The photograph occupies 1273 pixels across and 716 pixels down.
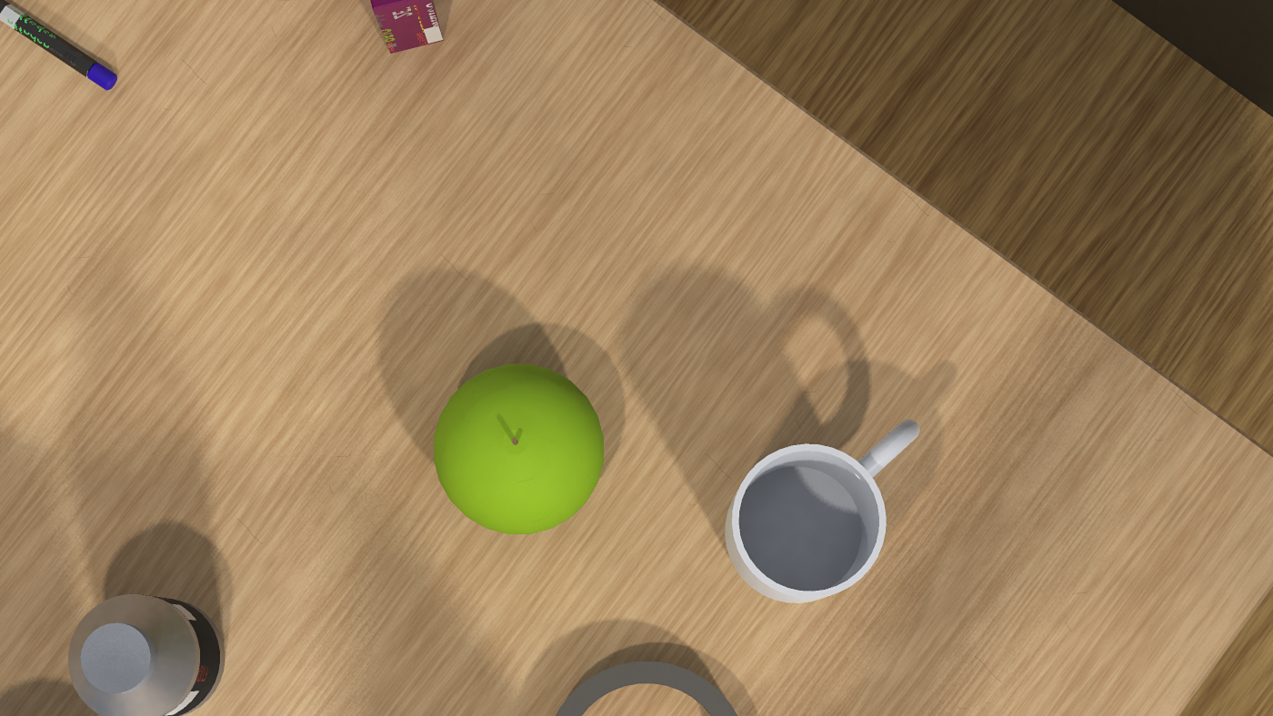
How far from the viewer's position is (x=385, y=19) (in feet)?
3.909

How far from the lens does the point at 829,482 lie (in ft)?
4.021

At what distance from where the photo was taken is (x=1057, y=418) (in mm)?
1233

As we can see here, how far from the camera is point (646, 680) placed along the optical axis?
119.5cm

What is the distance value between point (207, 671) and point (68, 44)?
315 mm

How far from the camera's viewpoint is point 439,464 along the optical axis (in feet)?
3.869

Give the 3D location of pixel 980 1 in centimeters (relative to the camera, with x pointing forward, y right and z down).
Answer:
(192.0, 25.7, -26.6)

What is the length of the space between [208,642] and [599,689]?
0.594 ft

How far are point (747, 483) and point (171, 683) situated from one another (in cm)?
26.8

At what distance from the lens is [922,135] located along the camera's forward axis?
1908mm

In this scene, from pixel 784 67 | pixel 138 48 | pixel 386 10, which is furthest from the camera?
pixel 784 67

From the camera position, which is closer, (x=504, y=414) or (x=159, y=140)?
(x=504, y=414)

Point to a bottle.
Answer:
(145, 657)

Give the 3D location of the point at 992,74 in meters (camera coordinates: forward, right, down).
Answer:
(1.914, 0.265, -0.211)

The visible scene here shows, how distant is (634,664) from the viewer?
1196mm

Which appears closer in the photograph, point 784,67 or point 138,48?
point 138,48

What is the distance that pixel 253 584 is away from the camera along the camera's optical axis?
1.224 m

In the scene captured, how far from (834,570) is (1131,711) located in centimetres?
15.5
